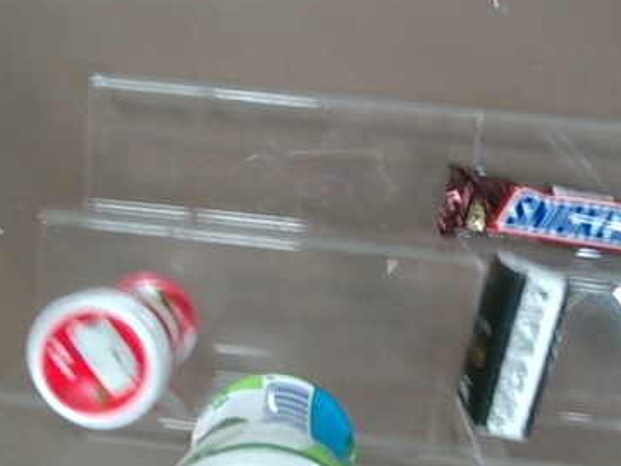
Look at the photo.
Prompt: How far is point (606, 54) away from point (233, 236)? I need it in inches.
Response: 10.1 inches

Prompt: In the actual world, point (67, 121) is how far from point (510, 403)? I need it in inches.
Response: 12.6 inches

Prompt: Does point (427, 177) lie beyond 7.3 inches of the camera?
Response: yes

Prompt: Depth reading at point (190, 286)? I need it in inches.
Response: 17.1 inches

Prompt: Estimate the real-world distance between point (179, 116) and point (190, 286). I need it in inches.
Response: 4.3 inches

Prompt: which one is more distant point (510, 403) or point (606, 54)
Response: point (606, 54)

